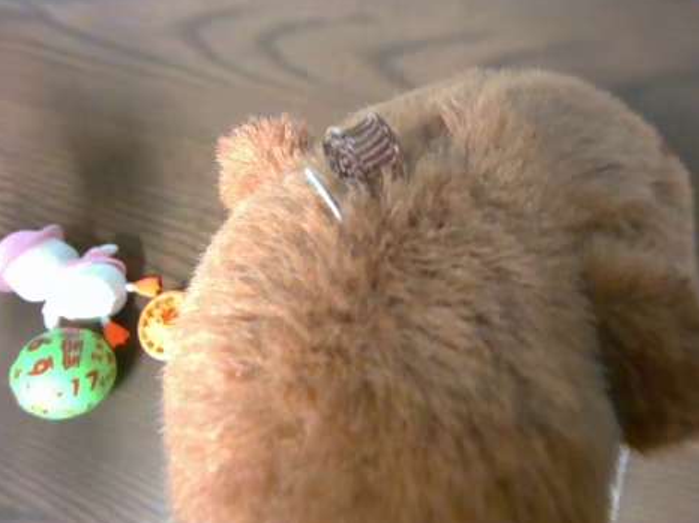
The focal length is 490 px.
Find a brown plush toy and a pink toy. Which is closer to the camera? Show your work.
Brown plush toy: pixel (468, 426), depth ≈ 6.3 cm
Pink toy: pixel (78, 283), depth ≈ 35.9 cm
Depths: 6.3 < 35.9
Closer to the camera: brown plush toy
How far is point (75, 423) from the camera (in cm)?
38.3
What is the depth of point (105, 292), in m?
0.365
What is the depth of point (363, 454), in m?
0.063
